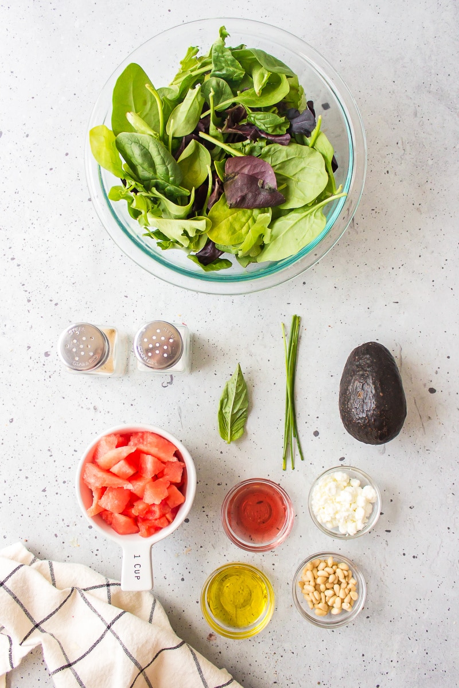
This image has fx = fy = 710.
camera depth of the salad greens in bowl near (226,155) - 24 in
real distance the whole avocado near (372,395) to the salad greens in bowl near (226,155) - 10 in
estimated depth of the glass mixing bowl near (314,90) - 26 in
